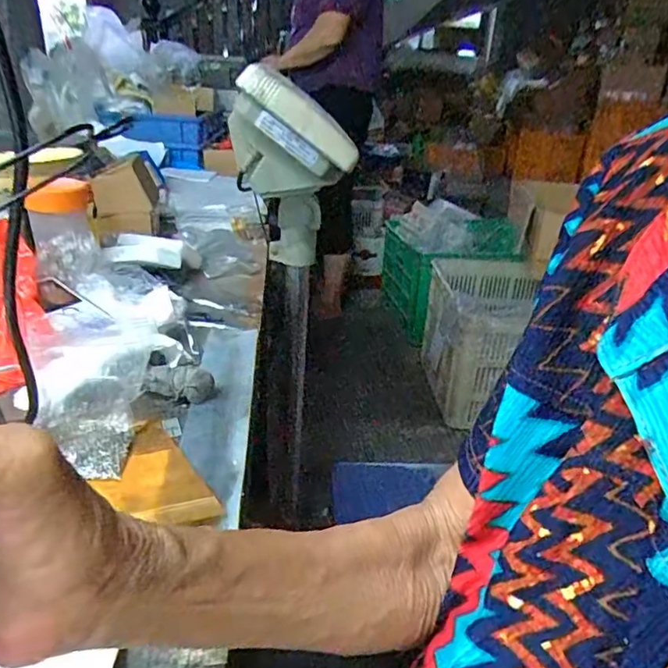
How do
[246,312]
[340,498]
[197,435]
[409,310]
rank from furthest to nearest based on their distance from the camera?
[409,310], [340,498], [246,312], [197,435]

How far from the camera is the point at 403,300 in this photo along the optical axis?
226.6cm

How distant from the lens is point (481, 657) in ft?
0.718

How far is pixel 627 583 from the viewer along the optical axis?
0.181 m

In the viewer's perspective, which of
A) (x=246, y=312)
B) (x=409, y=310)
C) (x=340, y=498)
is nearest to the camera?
(x=246, y=312)

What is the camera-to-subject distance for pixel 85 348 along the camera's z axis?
55.5 cm

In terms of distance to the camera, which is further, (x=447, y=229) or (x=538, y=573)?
(x=447, y=229)

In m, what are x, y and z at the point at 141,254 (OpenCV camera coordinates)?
(-0.256, -0.106, 0.732)

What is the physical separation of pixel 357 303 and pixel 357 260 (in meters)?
0.324

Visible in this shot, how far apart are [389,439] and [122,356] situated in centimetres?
119.9

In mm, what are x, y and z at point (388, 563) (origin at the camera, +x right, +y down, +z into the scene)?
(26, 110, 265)

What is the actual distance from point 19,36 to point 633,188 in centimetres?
206.7

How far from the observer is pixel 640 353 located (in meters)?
0.158

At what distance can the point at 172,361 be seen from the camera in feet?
1.820

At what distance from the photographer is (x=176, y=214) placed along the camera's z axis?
1.029m

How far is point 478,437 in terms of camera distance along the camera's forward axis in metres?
0.268

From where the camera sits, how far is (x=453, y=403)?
161.4 centimetres

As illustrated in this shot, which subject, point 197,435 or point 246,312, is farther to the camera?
point 246,312

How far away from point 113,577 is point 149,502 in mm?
214

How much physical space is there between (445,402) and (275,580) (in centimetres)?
144.2

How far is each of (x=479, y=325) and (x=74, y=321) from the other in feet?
3.691

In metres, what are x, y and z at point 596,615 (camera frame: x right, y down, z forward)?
(0.089, 0.095, 0.186)
